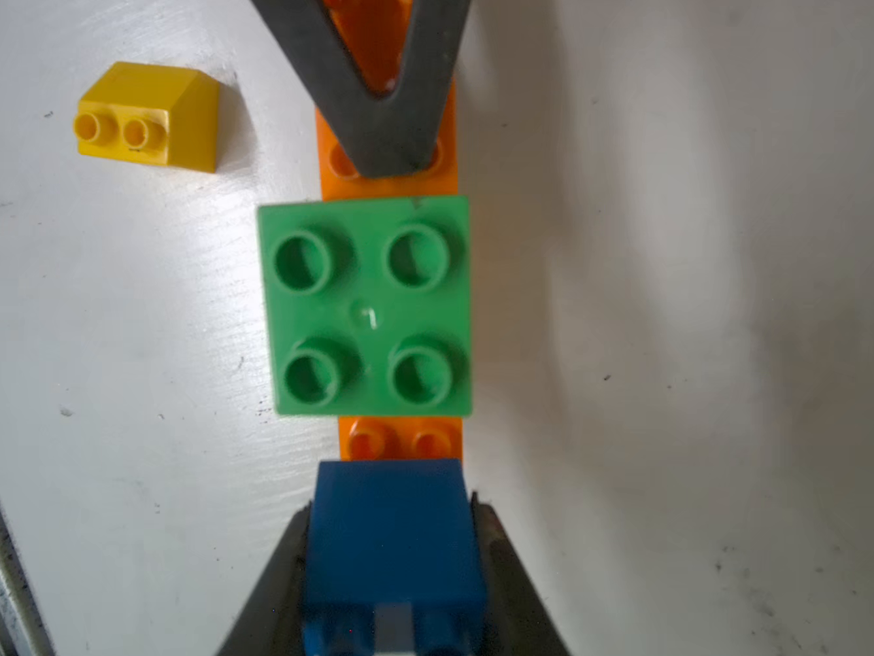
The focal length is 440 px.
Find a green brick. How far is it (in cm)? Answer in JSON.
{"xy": [363, 265], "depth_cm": 8.0}
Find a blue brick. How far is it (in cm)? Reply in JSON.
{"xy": [393, 573], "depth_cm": 7.5}
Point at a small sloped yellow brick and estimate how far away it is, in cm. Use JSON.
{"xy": [145, 118], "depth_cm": 13.4}
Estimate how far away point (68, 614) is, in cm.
20.1
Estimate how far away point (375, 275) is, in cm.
8.0
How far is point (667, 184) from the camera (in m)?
0.148
